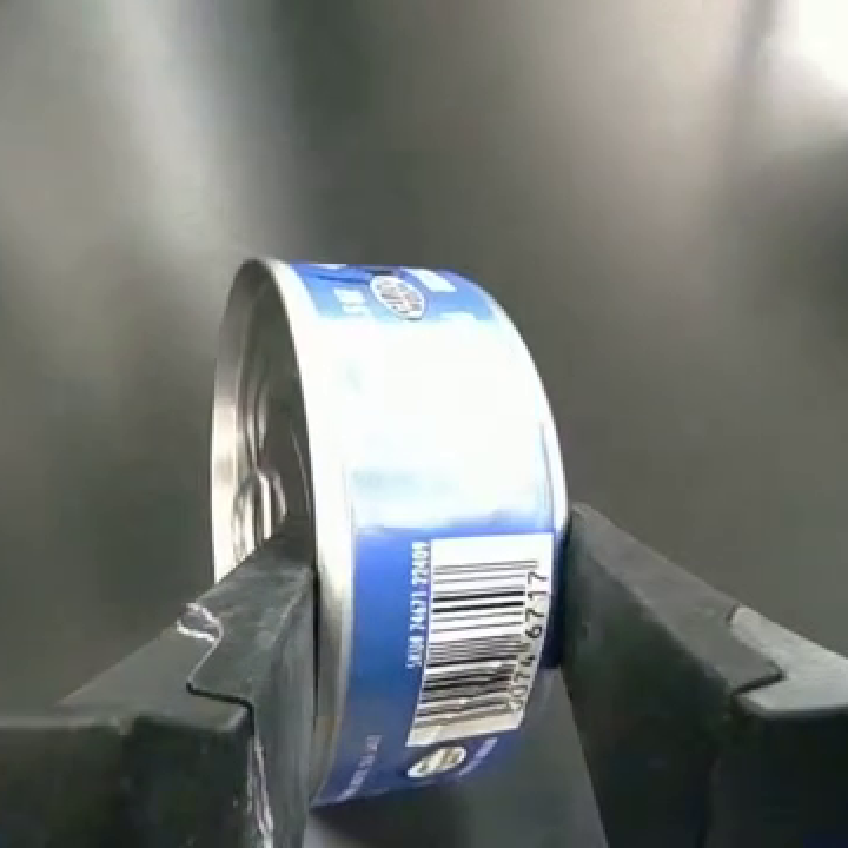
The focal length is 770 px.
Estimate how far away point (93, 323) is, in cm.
23.2
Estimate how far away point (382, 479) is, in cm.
8.6
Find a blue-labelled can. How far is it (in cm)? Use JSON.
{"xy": [380, 420], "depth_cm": 8.9}
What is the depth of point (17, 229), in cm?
26.7
